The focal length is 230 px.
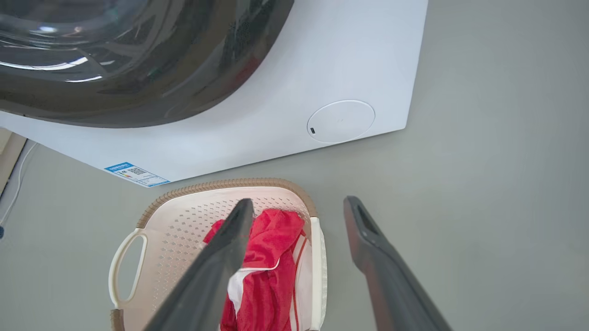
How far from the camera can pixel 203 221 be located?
42.9 cm

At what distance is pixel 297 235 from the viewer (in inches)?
13.39

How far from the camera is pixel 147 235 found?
363 mm

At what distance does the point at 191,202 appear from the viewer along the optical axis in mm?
395

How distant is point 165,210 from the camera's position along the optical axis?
15.17 inches

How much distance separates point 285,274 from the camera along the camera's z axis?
0.319m

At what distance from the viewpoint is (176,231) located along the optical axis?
1.318 feet

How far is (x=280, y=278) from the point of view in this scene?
0.315 m
